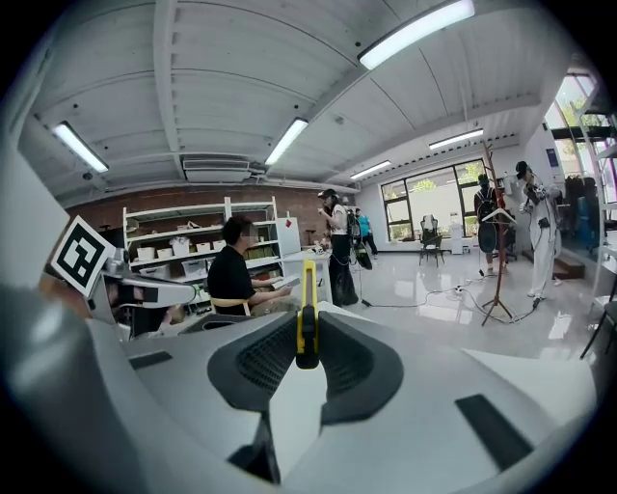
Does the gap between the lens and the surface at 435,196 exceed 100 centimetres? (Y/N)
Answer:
Y
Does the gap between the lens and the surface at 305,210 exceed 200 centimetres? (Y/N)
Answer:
Y
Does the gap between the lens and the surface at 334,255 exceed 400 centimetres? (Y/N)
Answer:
N
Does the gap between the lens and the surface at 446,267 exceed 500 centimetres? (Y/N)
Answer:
N
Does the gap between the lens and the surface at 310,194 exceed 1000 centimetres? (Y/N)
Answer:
N
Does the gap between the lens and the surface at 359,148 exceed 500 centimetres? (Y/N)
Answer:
N
